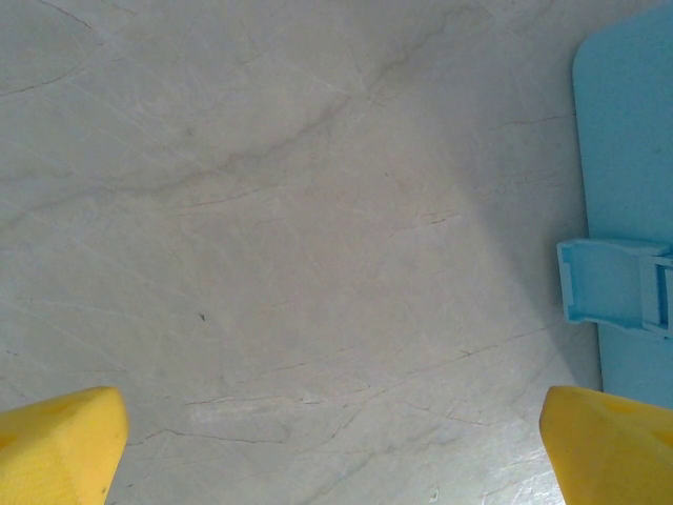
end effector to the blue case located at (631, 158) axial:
12 cm
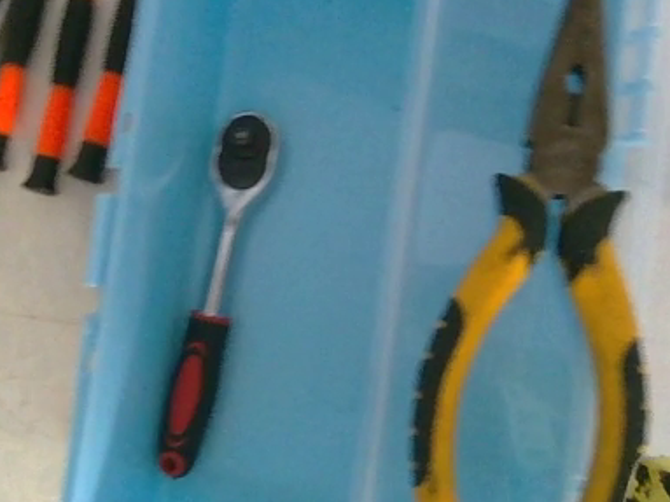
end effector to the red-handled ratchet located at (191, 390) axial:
15 cm
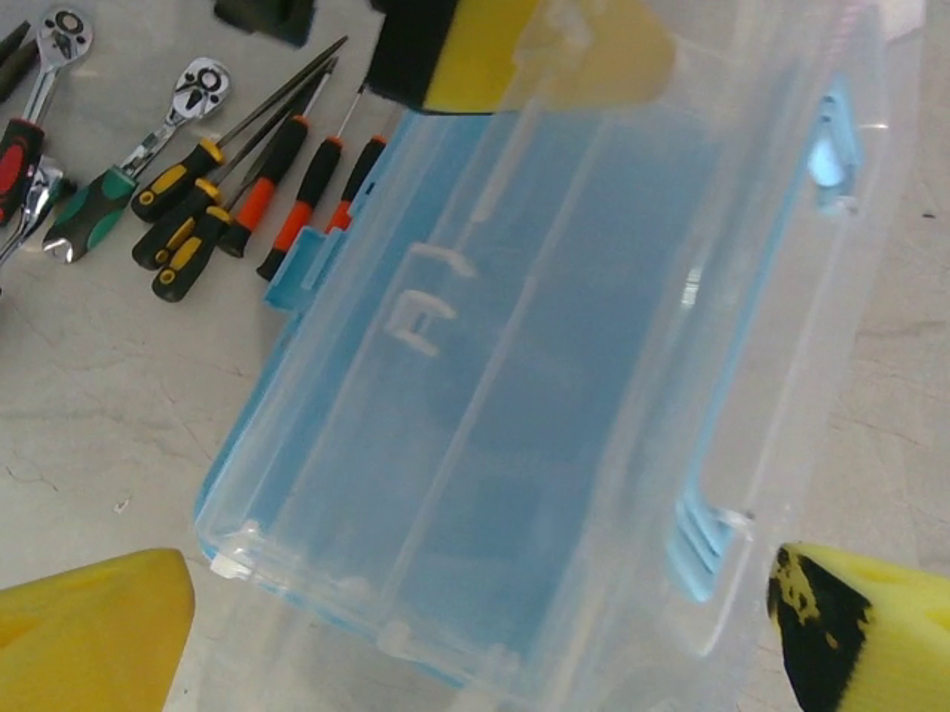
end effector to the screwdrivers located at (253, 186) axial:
29 cm
